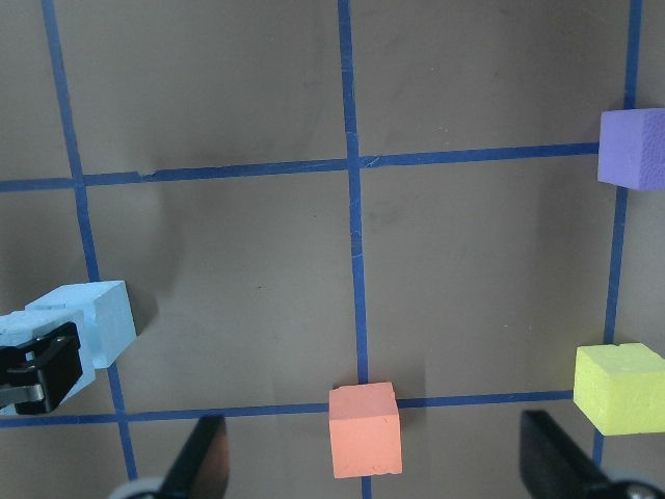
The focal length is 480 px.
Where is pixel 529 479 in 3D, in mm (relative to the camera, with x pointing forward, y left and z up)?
(139, -56, -66)

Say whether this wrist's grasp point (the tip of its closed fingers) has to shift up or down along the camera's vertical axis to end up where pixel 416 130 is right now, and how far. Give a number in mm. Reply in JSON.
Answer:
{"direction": "up", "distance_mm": 160}

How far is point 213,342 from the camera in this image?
18.34 inches

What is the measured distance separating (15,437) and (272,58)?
0.458 metres

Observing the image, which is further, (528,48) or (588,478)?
(528,48)

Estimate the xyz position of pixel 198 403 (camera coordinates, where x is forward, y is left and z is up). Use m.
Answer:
(0.483, 0.136, -0.154)

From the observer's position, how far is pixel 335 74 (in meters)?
0.404

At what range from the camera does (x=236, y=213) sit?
17.10 inches

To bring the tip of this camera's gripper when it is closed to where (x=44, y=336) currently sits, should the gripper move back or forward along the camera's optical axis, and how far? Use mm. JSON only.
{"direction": "forward", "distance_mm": 174}

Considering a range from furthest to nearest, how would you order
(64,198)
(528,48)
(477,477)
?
1. (477,477)
2. (64,198)
3. (528,48)

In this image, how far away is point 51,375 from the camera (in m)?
0.299

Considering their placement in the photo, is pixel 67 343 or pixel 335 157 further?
pixel 335 157

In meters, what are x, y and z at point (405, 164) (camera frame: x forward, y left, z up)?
(0.422, -0.062, 0.074)

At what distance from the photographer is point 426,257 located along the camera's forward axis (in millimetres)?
443

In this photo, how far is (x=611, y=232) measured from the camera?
436 mm

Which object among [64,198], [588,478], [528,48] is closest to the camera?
[588,478]

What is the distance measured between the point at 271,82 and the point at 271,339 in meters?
0.234

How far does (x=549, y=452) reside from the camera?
12.4 cm

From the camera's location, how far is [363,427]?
419mm

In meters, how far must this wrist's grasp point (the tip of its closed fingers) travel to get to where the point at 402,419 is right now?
0.347

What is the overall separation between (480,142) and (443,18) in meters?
0.106

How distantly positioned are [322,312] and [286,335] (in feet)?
0.138

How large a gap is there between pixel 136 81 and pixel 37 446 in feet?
1.258

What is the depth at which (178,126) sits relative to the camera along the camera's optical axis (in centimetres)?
41.6

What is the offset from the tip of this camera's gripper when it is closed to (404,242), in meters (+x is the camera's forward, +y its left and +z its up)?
(0.279, -0.052, 0.064)

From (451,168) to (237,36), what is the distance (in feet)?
0.694

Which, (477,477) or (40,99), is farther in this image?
(477,477)
